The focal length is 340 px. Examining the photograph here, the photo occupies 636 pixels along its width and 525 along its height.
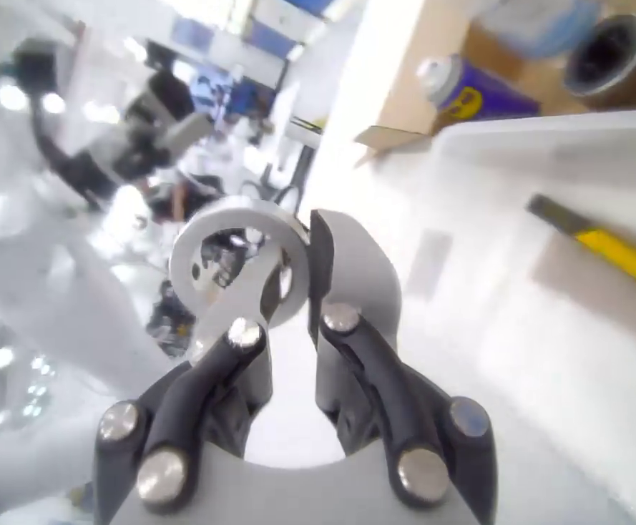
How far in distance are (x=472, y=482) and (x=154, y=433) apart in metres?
0.060

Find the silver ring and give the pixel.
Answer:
[232, 216]

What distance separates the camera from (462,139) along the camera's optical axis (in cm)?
25.3

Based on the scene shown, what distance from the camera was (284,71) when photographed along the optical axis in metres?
4.740

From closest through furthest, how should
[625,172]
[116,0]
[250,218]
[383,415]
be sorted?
[383,415], [250,218], [625,172], [116,0]

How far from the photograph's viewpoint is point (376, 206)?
544 mm

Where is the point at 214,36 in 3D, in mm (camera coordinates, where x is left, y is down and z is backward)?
(1333, -2879, -4117)

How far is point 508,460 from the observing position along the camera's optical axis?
0.256m

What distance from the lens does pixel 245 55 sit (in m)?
4.329

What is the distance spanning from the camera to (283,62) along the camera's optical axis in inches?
183.63

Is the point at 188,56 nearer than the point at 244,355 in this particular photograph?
No

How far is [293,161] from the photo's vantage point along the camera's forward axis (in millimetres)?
3375

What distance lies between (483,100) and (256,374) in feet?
0.965

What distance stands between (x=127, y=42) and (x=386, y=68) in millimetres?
4609

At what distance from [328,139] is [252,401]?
843 mm

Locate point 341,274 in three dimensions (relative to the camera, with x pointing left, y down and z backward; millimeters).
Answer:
(-6, 4, -103)

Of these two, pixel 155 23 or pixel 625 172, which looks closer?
pixel 625 172

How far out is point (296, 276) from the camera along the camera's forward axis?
129mm
